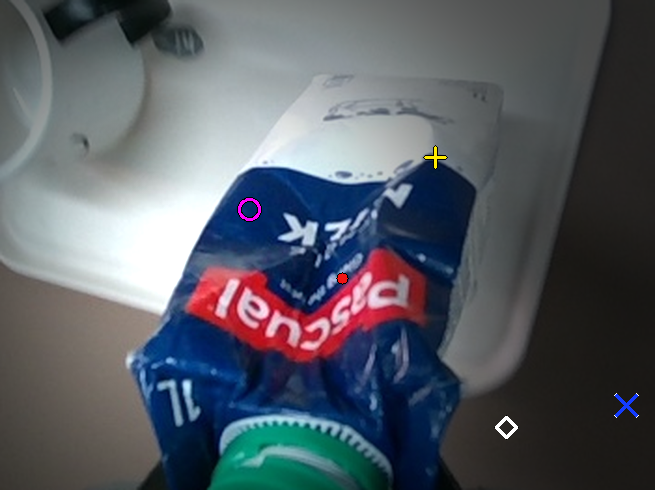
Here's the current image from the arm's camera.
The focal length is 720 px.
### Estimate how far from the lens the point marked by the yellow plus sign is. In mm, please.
Around 172 mm

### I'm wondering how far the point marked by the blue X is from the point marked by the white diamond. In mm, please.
Around 59 mm

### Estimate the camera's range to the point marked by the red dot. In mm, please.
Around 138 mm

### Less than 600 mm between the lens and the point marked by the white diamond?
Yes

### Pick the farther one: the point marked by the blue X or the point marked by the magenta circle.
The point marked by the blue X

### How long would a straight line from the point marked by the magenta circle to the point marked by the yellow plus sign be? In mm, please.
Around 47 mm

